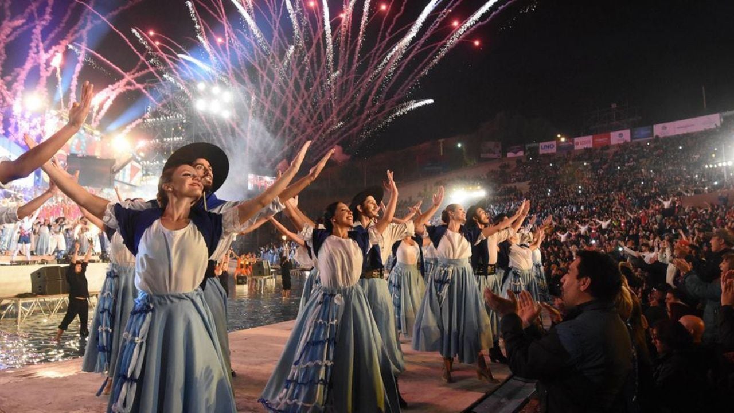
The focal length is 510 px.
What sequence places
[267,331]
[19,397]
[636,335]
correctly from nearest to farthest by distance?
[636,335]
[19,397]
[267,331]

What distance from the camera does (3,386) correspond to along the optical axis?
17.9 ft

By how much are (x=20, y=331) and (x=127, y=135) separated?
41.2m

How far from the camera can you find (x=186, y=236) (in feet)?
9.48

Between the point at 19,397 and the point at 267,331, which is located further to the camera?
the point at 267,331

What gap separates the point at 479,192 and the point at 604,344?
127ft

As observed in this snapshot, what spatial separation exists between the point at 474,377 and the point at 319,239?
2939 mm

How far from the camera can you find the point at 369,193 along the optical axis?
606 centimetres

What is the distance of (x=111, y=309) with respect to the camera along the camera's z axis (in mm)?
5441

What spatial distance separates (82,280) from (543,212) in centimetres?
2533

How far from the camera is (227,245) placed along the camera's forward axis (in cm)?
330

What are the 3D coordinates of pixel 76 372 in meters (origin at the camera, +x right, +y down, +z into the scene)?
(-3.53, 2.02, 6.14)

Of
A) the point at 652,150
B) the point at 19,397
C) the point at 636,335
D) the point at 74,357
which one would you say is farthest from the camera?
the point at 652,150

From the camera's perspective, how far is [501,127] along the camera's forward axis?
55312mm

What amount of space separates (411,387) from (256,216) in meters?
3.39

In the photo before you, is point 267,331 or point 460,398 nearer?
point 460,398

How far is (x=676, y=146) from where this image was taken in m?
34.3

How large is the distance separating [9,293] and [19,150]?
2482cm

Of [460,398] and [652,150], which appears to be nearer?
[460,398]

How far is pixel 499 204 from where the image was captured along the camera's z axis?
35.4 m

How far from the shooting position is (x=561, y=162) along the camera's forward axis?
40719mm

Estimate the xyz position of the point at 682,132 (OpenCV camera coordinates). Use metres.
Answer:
(23.21, -5.42, 37.16)

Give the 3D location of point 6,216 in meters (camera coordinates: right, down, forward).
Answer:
(-2.65, 0.07, 3.72)
